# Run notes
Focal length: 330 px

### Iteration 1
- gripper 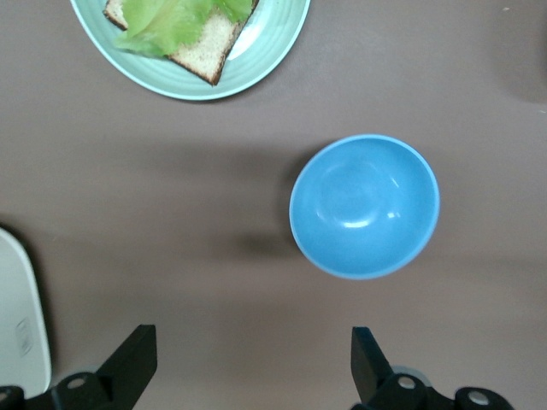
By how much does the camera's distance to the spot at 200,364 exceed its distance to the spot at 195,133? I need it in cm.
approximately 8.1 cm

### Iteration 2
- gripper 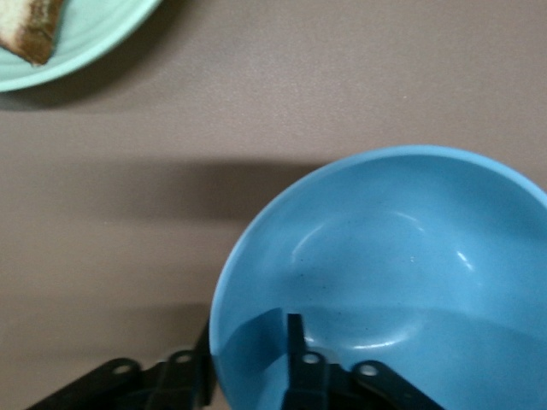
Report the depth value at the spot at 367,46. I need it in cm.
approximately 14.5 cm
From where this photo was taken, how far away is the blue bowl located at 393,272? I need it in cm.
approximately 15.5 cm
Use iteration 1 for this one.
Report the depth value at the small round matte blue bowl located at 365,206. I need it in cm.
approximately 33.9 cm
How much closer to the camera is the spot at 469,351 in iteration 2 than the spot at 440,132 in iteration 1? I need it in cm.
18.0 cm

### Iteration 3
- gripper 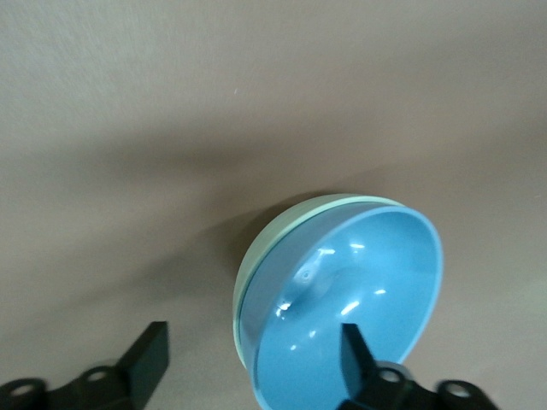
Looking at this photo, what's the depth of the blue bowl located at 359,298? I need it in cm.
approximately 23.6 cm
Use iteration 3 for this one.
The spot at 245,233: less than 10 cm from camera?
no

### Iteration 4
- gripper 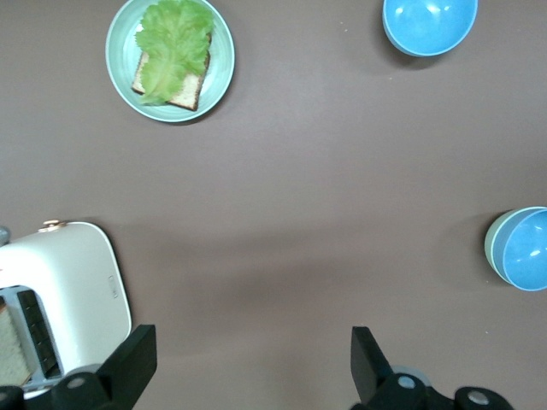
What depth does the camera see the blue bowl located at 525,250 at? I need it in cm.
approximately 56.1 cm
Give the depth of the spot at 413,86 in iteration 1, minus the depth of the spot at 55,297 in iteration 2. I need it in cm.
14.8 cm
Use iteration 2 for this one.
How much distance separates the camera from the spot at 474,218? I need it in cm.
approximately 13.2 cm
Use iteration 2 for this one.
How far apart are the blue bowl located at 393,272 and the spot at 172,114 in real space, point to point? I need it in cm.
approximately 12.6 cm
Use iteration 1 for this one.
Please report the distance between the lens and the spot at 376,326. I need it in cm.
approximately 39.3 cm
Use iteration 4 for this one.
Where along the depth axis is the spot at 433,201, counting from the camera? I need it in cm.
approximately 56.2 cm
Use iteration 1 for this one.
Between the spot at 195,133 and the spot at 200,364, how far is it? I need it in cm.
approximately 27.9 cm
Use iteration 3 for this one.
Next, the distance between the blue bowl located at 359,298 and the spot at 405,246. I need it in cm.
approximately 5.0 cm
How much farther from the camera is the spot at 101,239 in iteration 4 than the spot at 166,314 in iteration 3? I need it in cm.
34.0 cm
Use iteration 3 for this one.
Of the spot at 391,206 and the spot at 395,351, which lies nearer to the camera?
the spot at 391,206
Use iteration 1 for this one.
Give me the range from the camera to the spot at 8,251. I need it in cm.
approximately 32.8 cm
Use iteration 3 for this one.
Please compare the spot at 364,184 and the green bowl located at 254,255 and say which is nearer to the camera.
the green bowl located at 254,255
